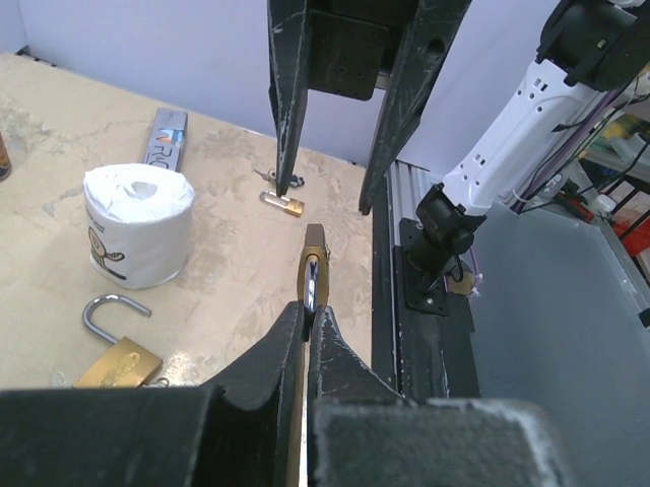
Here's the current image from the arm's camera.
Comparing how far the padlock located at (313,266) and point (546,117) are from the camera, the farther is point (546,117).
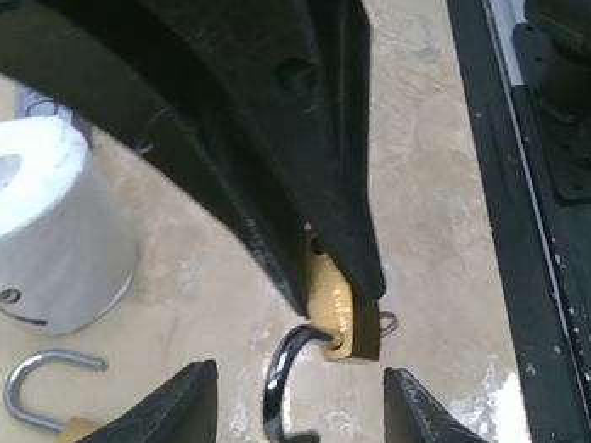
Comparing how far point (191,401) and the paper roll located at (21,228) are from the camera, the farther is the paper roll located at (21,228).
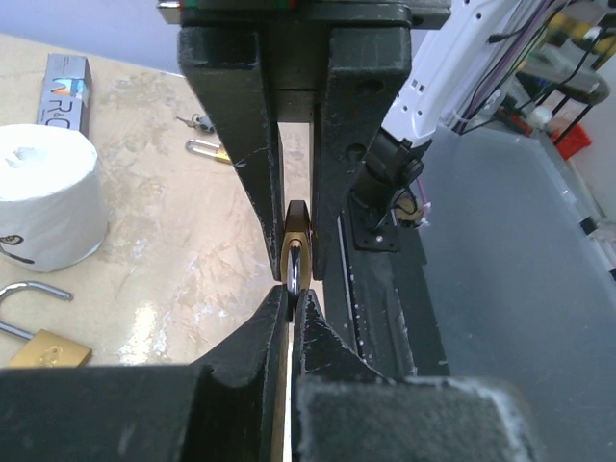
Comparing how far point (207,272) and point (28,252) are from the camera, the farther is point (207,272).
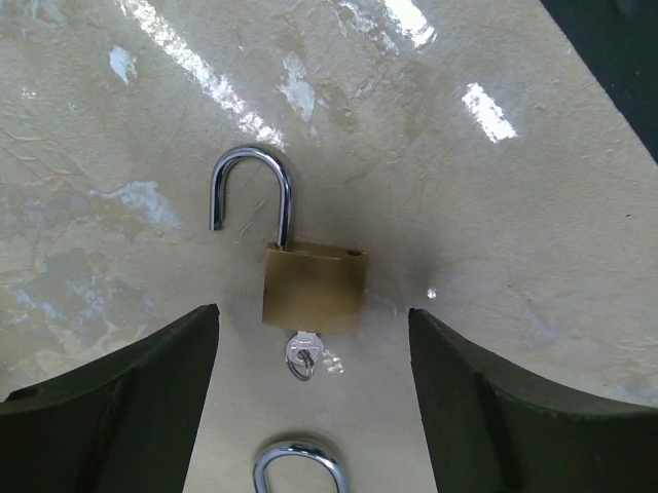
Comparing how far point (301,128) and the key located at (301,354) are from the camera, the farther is the key located at (301,354).
